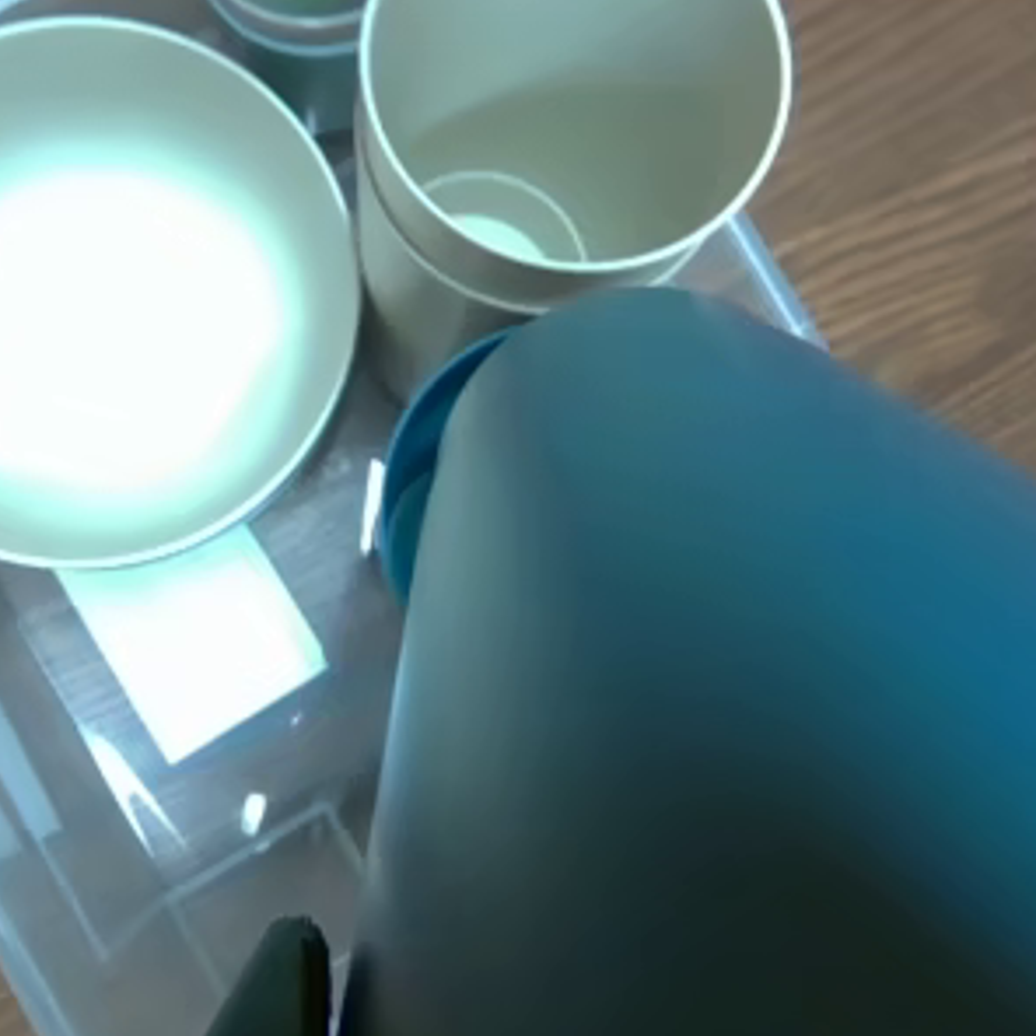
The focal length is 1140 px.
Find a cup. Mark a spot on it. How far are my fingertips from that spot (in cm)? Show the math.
Where the fingertips would meet: pixel (347, 969), depth ≈ 9.5 cm
Cup: pixel (568, 145), depth ≈ 33.9 cm
Ahead = object depth − fingertip depth = 33.9 − 9.5 = 24.4 cm
Right of the fingertips ≈ 6.4 cm
Down from the fingertips ≈ -16.0 cm
Straight-line distance = √(ahead² + right² + down²) = √(24.4² + 6.4² + (-16.0)²) = 29.9 cm
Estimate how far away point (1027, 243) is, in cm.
45.1
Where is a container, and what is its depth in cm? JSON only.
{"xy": [131, 775], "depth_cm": 42.8}
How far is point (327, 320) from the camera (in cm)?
36.4
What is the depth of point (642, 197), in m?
0.322
